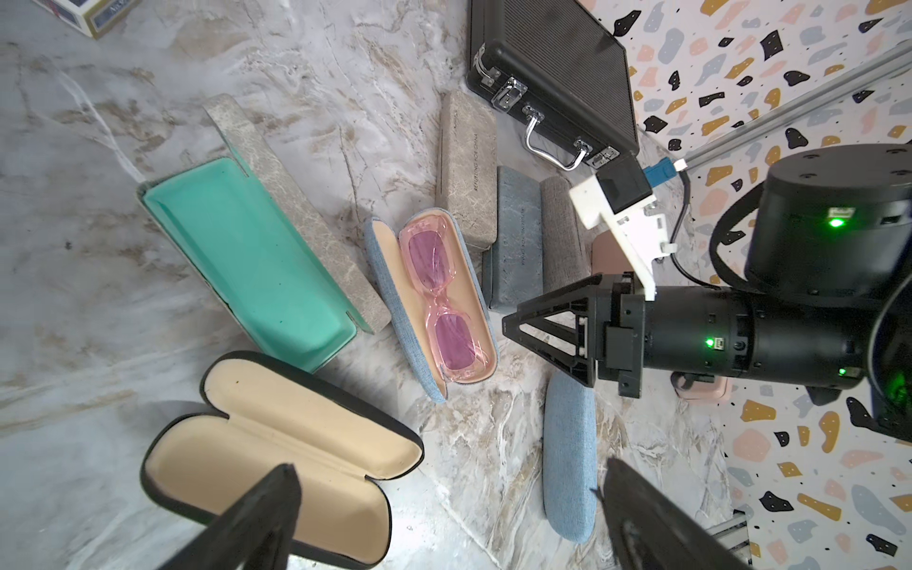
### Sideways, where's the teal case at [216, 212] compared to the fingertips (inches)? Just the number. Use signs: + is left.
6.8

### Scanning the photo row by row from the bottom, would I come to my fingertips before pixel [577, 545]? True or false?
false

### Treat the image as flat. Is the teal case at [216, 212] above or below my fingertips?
above

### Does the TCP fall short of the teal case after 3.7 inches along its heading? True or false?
true

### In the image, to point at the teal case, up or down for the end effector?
up

